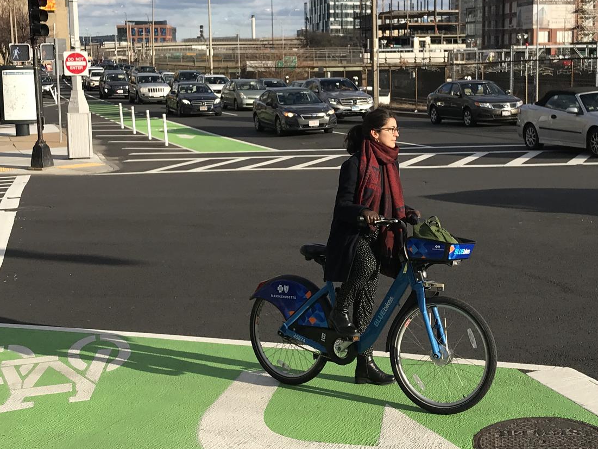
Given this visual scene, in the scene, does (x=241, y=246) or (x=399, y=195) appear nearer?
(x=399, y=195)

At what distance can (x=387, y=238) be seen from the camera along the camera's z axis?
6.05m

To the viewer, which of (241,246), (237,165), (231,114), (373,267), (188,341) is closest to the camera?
(373,267)

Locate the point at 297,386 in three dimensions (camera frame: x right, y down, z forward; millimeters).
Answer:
(-4, 1062, 6662)

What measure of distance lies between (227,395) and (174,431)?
67cm

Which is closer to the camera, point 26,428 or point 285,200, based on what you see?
point 26,428

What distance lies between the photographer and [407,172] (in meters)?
20.3

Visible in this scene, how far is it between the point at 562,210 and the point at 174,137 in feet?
70.8

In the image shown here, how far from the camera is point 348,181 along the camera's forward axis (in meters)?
6.03

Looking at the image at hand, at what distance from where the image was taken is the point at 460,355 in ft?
19.1

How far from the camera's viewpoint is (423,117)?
41.6 meters

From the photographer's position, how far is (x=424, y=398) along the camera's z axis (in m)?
5.99

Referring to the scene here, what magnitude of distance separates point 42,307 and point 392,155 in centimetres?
433

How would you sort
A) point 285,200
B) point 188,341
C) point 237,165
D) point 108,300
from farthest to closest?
point 237,165
point 285,200
point 108,300
point 188,341

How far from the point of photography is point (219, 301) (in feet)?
30.0

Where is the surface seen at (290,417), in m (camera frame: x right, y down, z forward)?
(-0.05, 1.15, 6.08)

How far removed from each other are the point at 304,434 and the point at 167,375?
61.5 inches

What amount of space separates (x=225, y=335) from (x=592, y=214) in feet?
23.1

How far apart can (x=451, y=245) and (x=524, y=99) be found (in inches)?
1598

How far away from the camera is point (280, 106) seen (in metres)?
33.1

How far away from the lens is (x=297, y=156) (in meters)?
25.4

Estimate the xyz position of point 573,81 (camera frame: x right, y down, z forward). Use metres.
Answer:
(13.44, -7.00, 48.87)

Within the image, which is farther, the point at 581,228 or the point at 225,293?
the point at 581,228
